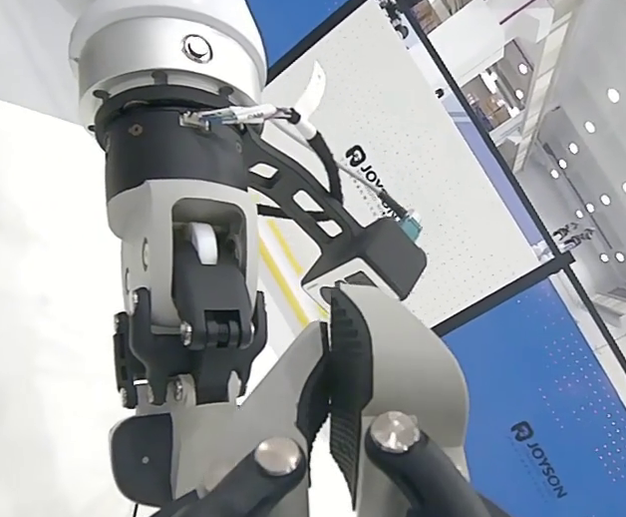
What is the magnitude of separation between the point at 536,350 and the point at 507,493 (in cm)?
48.9

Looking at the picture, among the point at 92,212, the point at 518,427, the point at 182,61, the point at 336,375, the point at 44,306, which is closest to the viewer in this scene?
the point at 336,375

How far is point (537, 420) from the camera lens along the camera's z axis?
148.7 centimetres

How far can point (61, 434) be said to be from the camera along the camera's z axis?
33.3 cm

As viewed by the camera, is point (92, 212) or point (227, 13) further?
point (92, 212)

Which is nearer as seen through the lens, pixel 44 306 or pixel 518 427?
pixel 44 306

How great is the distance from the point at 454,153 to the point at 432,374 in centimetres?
152.5

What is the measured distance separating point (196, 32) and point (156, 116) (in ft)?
0.12

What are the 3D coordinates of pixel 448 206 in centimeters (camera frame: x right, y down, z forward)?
(41.8, -16.0, 152.9)

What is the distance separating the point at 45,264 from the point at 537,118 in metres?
5.52

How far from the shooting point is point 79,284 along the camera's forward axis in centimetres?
42.1

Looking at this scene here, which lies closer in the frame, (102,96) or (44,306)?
(102,96)

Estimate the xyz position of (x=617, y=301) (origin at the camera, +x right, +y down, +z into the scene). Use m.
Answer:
(3.231, 0.469, 4.960)

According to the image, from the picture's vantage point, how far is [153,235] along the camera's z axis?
0.18 metres

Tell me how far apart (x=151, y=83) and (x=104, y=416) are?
0.27 m

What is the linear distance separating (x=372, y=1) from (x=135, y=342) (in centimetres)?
164.1

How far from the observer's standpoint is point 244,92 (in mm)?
206

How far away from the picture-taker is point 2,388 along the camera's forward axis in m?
0.32

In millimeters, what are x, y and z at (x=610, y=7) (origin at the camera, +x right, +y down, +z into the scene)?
(2615, -2222, 4174)

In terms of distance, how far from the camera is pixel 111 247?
481mm

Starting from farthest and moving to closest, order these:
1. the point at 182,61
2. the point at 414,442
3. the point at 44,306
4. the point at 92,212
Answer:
the point at 92,212
the point at 44,306
the point at 182,61
the point at 414,442

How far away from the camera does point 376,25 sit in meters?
1.57

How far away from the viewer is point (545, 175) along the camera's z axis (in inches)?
208.22
